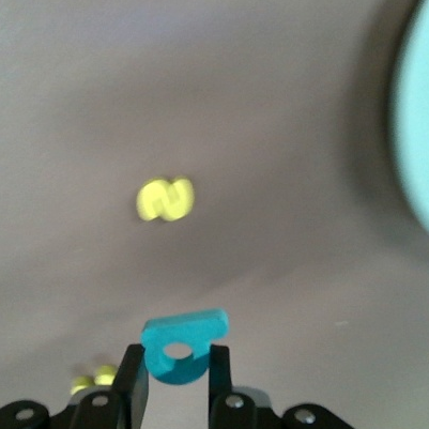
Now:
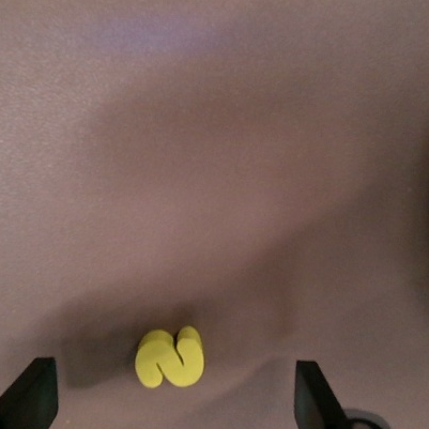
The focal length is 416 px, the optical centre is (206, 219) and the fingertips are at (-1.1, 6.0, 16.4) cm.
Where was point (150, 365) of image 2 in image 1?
[148, 203]
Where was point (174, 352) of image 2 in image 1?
[169, 192]
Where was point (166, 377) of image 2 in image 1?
[161, 212]
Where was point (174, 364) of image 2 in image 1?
[168, 201]
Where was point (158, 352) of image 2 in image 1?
[155, 193]
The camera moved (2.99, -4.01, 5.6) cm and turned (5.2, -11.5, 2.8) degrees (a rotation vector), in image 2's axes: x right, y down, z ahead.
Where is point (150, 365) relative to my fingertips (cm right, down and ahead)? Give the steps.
Match in image 1: (148, 203)
Lens distortion: small
With the camera's turn undone = (148, 203) rotated by (-5.2, 11.5, -2.8) degrees = (232, 242)
Parallax in y = 242 - 365 = -123 px
Pixels from centre = 242 - 219 = 23 px
Depth = (focal length × move down - pixels from centre × move ahead) / parallax = (416 × (-4.01) - 23 × 5.6) / (-123) = (-1668.16 - 128.8) / (-123) = -1796.96 / (-123) = 14.6 cm
Right of the camera = (x - centre x) × depth / focal length = (150 - 206) × 14.6 / 416 = -2.0 cm
Down from the camera = (y - centre y) × depth / focal length = (365 - 219) × 14.6 / 416 = 5.1 cm
Offset = (right, down, depth) - fingertips = (-2.0, 5.1, 14.6) - (-1.1, 6.0, 16.4) = (-0.9, -0.9, -1.8) cm
Would the fingertips close on that exact spot? maybe
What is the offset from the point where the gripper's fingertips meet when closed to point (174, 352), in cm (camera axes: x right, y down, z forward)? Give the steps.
Match in image 1: (169, 192)
Lens distortion: small
With the camera's turn undone = (169, 192) rotated by (-5.2, 11.5, -2.8) degrees = (252, 230)
Parallax in y = 230 - 352 = -122 px
Pixels from centre = 230 - 219 = 11 px
Depth = (focal length × move down - pixels from centre × move ahead) / parallax = (416 × (-4.01) - 11 × 5.6) / (-122) = (-1668.16 - 61.6) / (-122) = -1729.76 / (-122) = 14.2 cm
Right of the camera = (x - centre x) × depth / focal length = (174 - 206) × 14.2 / 416 = -1.1 cm
Down from the camera = (y - centre y) × depth / focal length = (352 - 219) × 14.2 / 416 = 4.5 cm
Offset = (right, down, depth) - fingertips = (-1.1, 4.5, 14.2) - (-1.1, 6.0, 16.4) = (0.0, -1.5, -2.2) cm
Would the fingertips close on that exact spot? maybe
